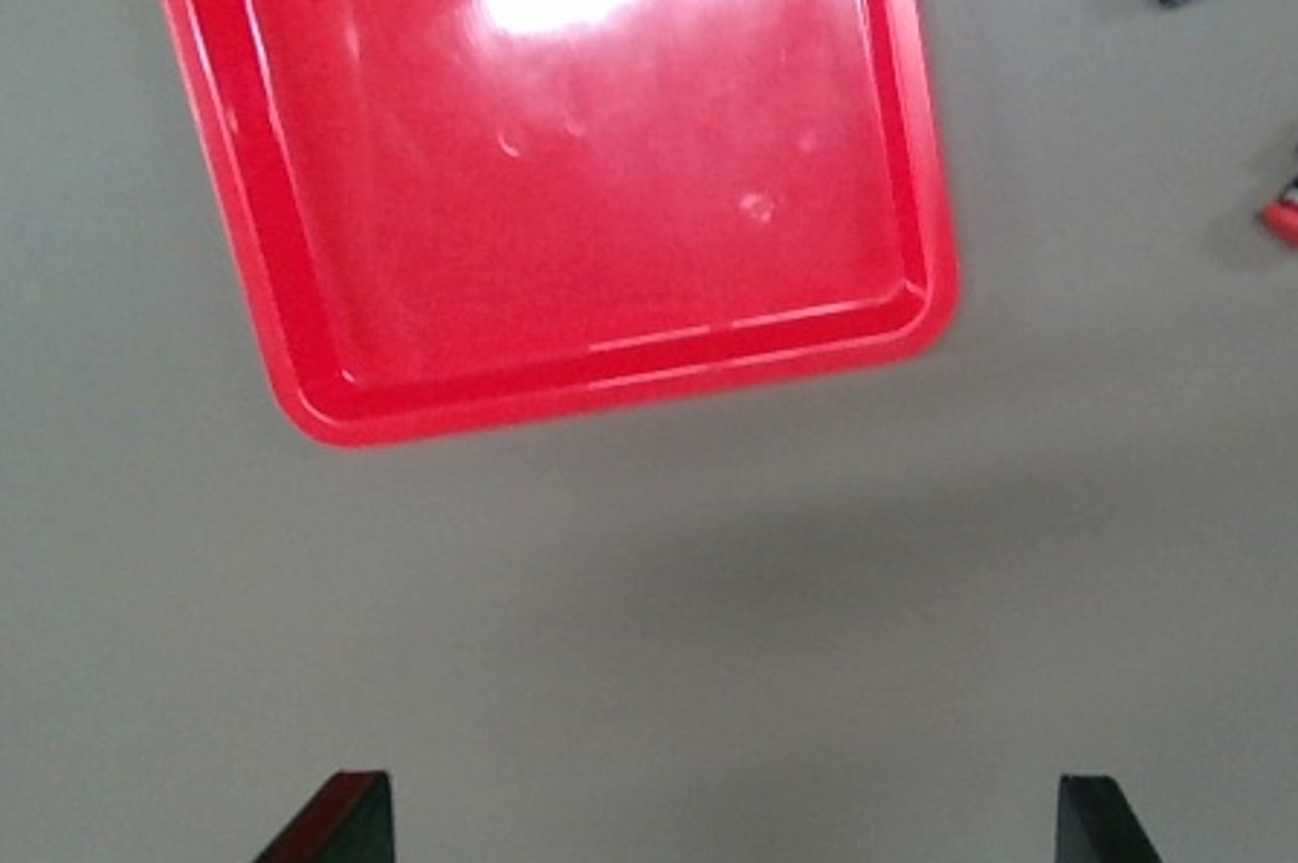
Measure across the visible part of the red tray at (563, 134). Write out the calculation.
Physical span: about 33.2 cm
Edges: (213, 176), (922, 47)
Span in pixels = sqrt((922 - 213)^2 + (176 - 47)^2) = 721 px
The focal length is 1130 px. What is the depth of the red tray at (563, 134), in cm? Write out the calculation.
Depth = focal length * physical span / span in pixels = 1130 * 33.2 / 721 = 52.0 cm
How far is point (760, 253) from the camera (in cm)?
54.3
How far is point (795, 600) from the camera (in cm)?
58.3
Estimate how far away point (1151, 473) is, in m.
0.564
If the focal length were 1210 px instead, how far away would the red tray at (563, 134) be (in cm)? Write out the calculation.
Depth = focal length * physical span / span in pixels = 1210 * 33.2 / 721 = 55.7 cm
